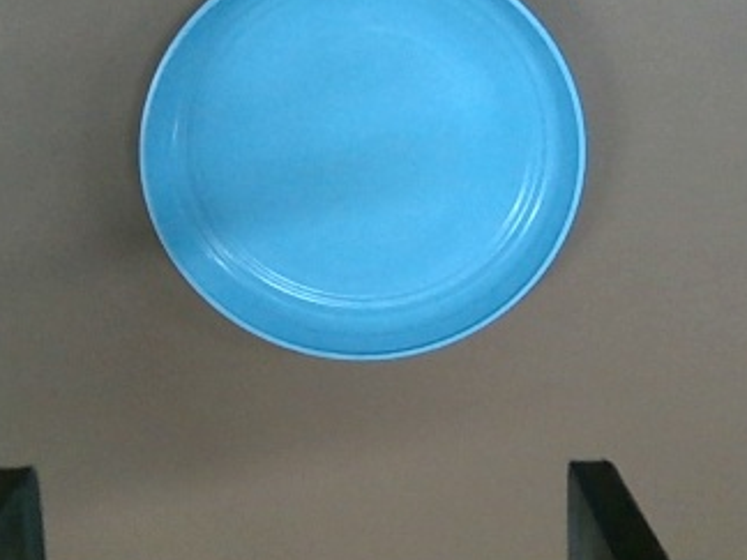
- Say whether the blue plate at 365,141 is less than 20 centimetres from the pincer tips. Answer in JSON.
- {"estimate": false}
